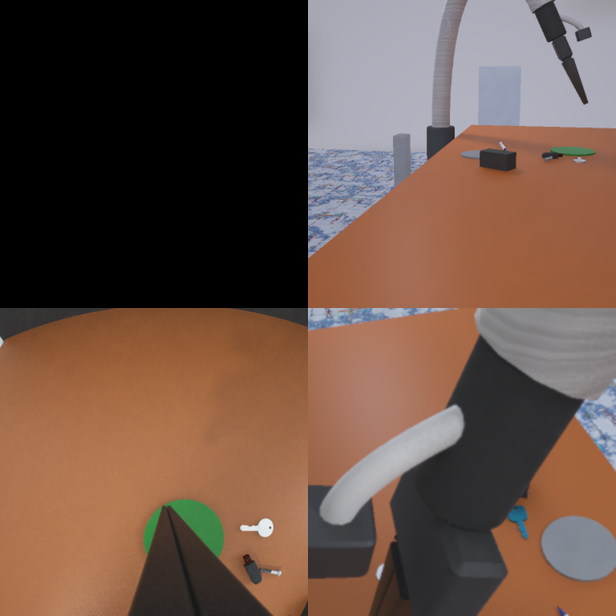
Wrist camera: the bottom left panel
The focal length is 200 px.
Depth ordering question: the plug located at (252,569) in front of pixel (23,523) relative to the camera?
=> yes
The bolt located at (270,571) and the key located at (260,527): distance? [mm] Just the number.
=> 66
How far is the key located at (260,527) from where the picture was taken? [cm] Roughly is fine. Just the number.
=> 23
